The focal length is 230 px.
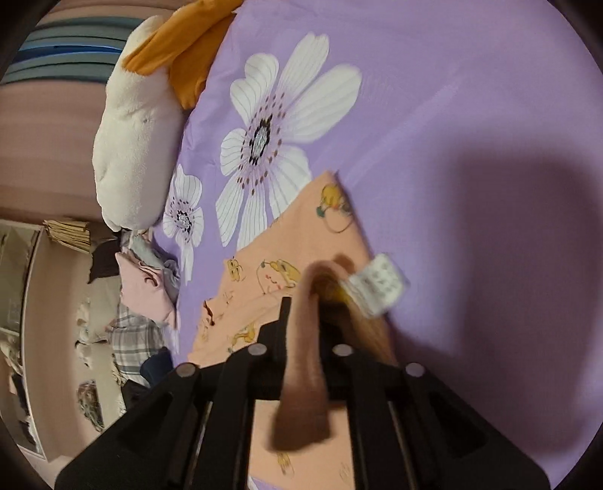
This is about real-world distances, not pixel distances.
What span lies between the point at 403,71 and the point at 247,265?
177 millimetres

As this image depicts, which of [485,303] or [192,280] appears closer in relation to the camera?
[485,303]

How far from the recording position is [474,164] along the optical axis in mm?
66

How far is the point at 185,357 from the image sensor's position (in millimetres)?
446

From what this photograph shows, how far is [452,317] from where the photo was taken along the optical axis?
0.070 meters

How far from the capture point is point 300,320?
8.9 centimetres

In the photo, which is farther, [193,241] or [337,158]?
[193,241]

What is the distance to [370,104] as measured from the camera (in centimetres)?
10.7

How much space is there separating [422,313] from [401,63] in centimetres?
12.9

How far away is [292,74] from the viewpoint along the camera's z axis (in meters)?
0.177

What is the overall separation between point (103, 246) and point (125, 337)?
776 millimetres

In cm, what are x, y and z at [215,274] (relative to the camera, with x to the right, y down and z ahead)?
(-10.8, 3.6, 27.3)

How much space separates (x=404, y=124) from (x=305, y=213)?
0.239ft

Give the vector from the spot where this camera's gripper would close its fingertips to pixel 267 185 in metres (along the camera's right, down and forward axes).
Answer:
(-0.030, -0.087, 0.059)

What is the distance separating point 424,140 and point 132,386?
0.462m

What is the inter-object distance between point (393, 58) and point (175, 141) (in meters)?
0.373

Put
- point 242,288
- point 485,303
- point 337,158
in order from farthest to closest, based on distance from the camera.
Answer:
1. point 242,288
2. point 337,158
3. point 485,303

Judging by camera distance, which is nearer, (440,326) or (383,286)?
(440,326)

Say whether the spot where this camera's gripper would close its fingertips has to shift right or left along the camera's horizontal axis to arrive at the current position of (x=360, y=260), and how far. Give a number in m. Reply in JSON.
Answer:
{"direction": "right", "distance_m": 0.026}

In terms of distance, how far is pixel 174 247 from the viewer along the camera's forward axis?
1.679ft

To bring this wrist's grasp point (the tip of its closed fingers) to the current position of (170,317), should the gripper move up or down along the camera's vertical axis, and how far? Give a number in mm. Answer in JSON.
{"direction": "down", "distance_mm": 160}

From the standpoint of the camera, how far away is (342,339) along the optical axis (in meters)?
0.094

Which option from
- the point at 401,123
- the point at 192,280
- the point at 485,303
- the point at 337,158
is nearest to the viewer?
the point at 485,303

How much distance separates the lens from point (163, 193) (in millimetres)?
411

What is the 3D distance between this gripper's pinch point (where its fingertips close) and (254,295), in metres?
0.063

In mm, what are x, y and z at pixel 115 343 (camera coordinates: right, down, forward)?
(-907, 475, 771)

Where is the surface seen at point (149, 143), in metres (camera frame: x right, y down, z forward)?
(-0.253, -0.169, 0.294)
